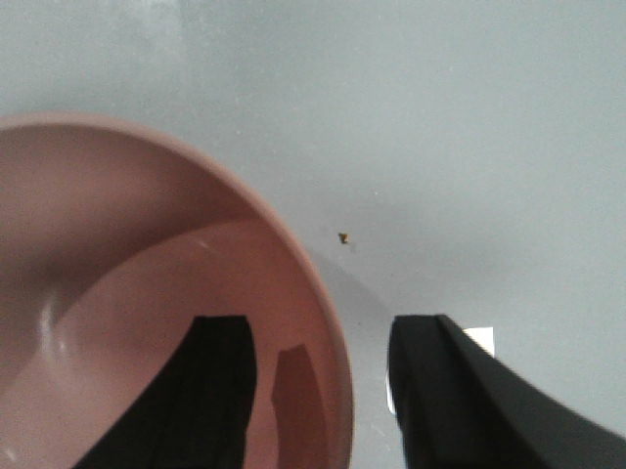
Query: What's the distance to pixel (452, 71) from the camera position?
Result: 166 mm
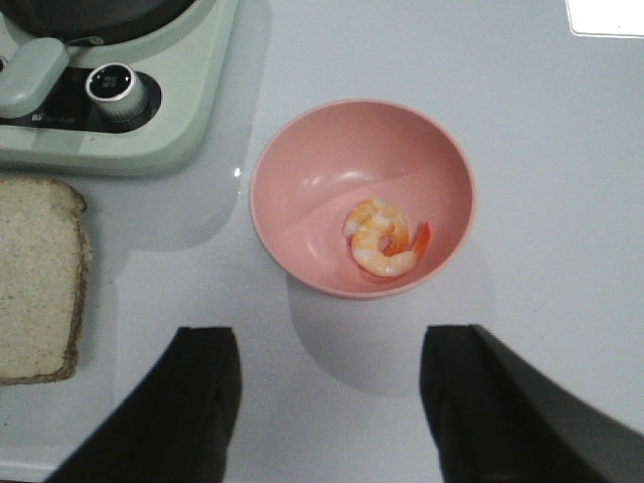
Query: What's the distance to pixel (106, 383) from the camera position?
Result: 319 mm
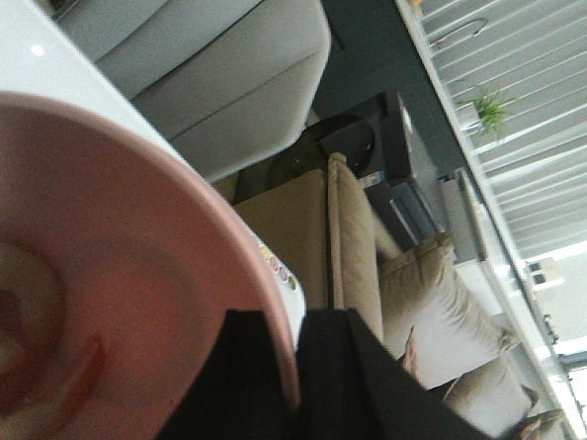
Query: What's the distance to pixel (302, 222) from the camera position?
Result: 1527 mm
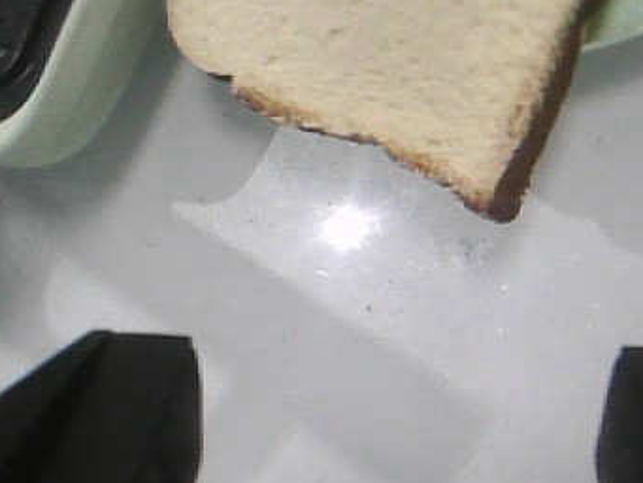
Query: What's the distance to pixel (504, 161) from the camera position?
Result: 222 mm
